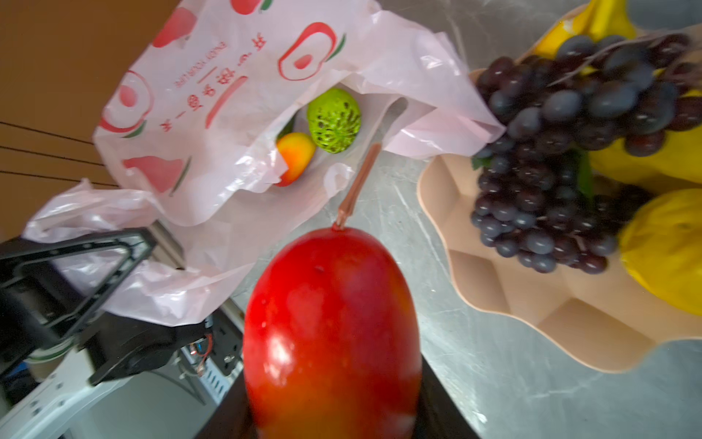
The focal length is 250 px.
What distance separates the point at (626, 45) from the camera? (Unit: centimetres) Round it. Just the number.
14
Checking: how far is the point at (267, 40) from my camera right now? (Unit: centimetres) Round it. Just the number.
26
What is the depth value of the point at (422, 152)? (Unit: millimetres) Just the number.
221
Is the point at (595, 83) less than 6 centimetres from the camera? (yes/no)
No
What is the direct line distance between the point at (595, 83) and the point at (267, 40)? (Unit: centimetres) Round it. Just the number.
28
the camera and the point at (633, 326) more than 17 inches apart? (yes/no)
No
